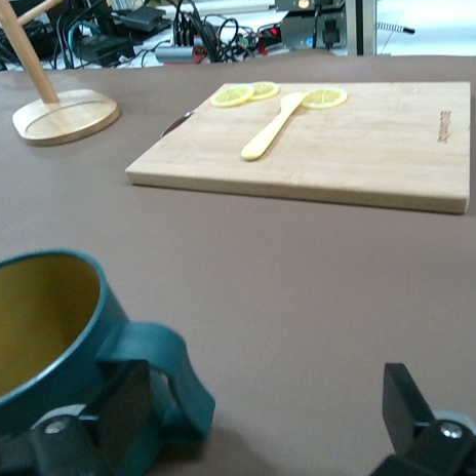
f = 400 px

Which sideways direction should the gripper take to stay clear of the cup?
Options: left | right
right

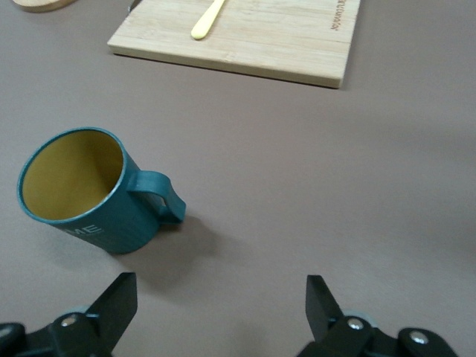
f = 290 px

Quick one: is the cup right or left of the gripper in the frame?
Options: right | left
left

